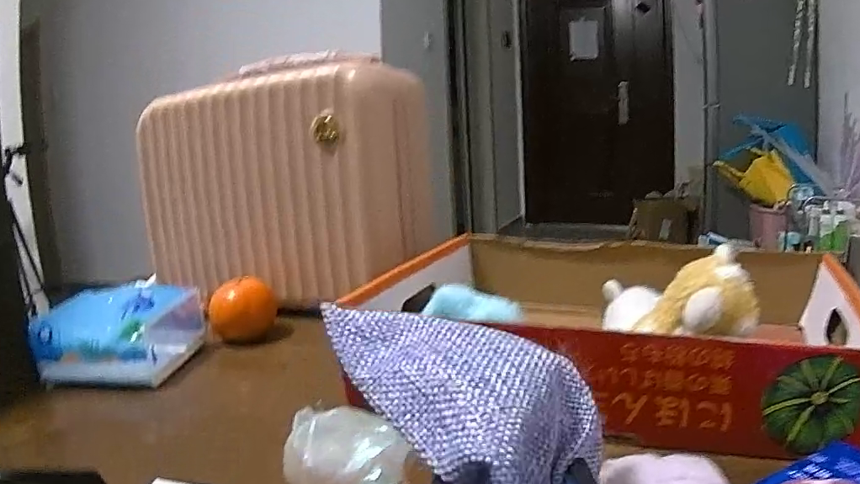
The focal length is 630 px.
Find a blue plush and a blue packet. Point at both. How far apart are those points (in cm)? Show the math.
Blue plush: at (453, 300), depth ≈ 35.5 cm
Blue packet: at (837, 460), depth ≈ 26.7 cm
Offset in the image plane ≈ 20.4 cm
Depth offset = 35.5 − 26.7 = 8.8 cm
Straight-line distance = √(offset in the image plane² + depth offset²) = √(20.4² + 8.8²) = 22.2 cm
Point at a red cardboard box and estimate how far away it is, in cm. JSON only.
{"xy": [799, 384], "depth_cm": 29.9}
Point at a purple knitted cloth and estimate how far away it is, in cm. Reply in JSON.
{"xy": [496, 410], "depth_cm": 12.0}
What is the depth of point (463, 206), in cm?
390.6
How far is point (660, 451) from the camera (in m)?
0.339
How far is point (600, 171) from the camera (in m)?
4.707
